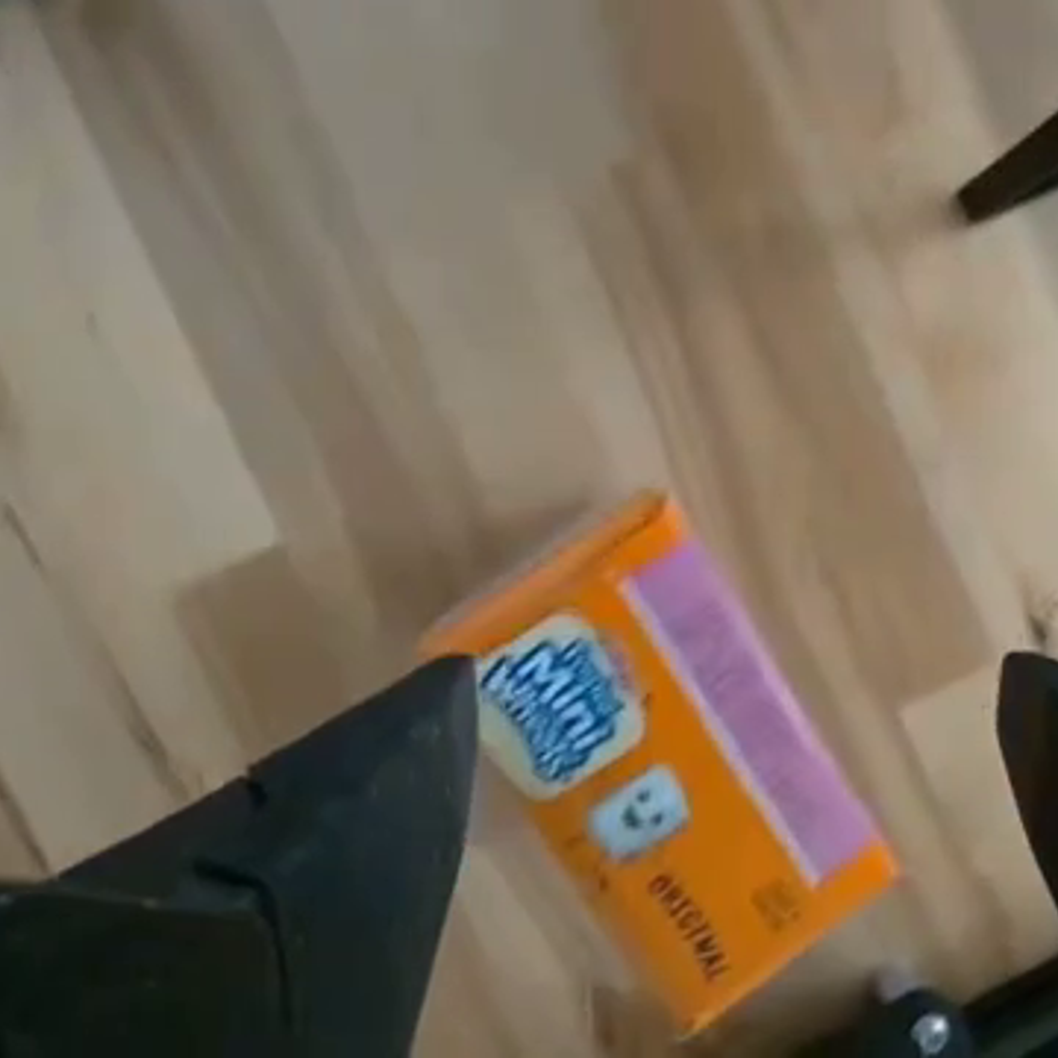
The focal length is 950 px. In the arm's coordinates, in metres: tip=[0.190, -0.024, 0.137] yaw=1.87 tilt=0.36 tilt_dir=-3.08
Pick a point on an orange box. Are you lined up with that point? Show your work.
Orange box: at (665, 768)
Spot straight below the gripper: (718, 656)
Gap right in the picture ~ -0.008 m
Gap up in the picture ~ -0.016 m
Picture right, in the arm's axes = (cos(yaw), sin(yaw)) = (cos(1.87), sin(1.87)) = (-0.295, 0.956)
Picture up, in the arm's axes = (-sin(yaw), cos(yaw)) = (-0.956, -0.295)
Move = gap right * picture right + gap up * picture up = -0.008 * (-0.295, 0.956) + (-0.016) * (-0.956, -0.295) = (0.018, -0.003) m
New position = tip + move = (0.190, -0.024) + (0.018, -0.003) = (0.208, -0.027) m
Length of the move = sqrt(0.018**2 + (-0.003)**2) = 0.018 m
Lined up (within 0.02 m)? 0.018 < 0.02, so yes
